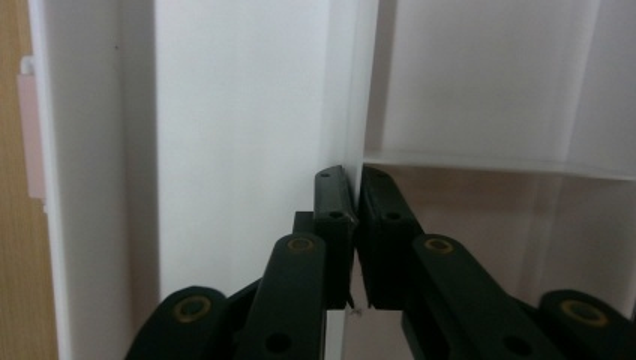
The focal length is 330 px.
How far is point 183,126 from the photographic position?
19.1 centimetres

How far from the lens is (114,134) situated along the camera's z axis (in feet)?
0.591

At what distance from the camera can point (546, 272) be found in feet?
0.639

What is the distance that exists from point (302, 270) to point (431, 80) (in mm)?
157

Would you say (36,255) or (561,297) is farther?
(36,255)

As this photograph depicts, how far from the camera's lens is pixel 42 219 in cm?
22.0

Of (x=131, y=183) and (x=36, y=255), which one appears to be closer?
(x=131, y=183)

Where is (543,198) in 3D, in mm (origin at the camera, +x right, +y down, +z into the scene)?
(135, 11, 193)

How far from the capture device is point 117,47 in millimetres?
179

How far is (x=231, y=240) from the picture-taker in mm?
199

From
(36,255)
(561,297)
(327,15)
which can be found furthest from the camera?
(36,255)

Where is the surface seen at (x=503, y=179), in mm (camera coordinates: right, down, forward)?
(110, 0, 192)

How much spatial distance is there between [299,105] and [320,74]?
0.022m

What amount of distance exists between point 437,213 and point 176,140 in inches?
6.31

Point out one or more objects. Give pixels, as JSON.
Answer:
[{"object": "thin white panel", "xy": [348, 74]}]

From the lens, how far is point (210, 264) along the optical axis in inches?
7.94

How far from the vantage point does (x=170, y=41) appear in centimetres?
18.5

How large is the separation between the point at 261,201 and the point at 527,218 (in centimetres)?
16.0
